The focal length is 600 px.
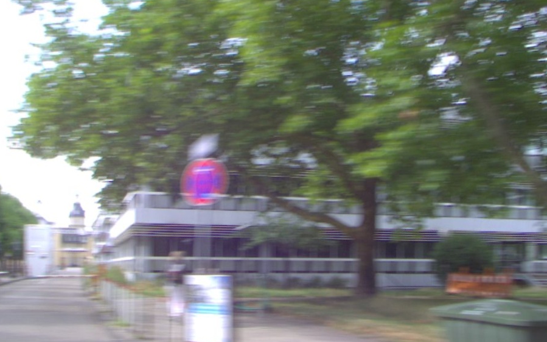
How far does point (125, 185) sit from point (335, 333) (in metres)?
13.2

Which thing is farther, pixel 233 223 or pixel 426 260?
pixel 426 260

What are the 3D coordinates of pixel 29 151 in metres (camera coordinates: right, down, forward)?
(-6.79, -0.52, 16.47)

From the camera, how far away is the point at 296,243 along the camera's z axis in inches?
1298

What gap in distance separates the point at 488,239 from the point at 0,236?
40421 mm

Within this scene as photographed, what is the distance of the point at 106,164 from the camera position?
24.3 m

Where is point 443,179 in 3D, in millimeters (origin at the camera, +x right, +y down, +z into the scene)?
(2406, 130, 8691)

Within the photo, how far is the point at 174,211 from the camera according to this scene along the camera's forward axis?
115 ft

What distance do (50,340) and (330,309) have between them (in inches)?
370

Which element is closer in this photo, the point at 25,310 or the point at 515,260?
the point at 25,310

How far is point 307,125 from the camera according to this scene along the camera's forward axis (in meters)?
11.3

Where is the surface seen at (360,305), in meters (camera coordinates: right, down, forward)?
(2.57, 3.82, 17.48)

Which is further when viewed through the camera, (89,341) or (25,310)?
(25,310)

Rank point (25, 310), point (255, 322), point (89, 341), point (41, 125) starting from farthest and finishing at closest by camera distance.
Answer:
point (25, 310), point (41, 125), point (255, 322), point (89, 341)

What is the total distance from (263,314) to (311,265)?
21.2m

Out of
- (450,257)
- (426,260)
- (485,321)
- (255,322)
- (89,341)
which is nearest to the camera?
(485,321)

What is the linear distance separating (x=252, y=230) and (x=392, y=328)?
76.7 ft

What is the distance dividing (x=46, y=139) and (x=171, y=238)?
705 inches

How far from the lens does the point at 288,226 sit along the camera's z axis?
1270 inches

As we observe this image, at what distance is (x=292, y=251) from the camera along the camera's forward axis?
37.1m

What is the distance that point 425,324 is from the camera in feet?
43.8

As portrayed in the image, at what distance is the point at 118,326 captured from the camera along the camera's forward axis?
1325 centimetres

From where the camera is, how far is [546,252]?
43887 mm
